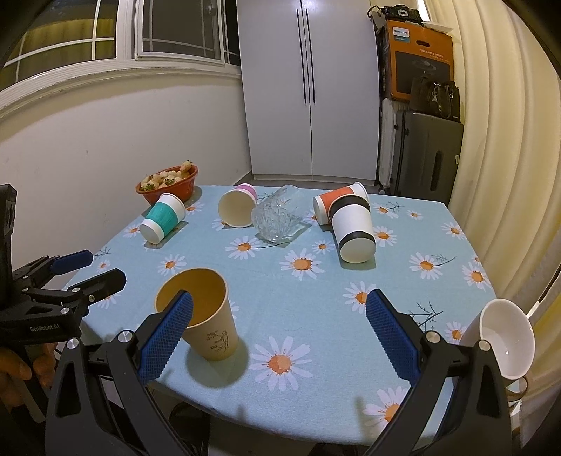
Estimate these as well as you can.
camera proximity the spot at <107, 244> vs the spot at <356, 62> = the spot at <107, 244>
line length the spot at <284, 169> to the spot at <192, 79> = 101.7 centimeters
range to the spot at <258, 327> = 23.5 centimeters
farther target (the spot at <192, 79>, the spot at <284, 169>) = the spot at <284, 169>
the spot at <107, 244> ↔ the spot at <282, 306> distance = 44.7 centimeters
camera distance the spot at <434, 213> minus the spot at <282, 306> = 14.5 centimeters
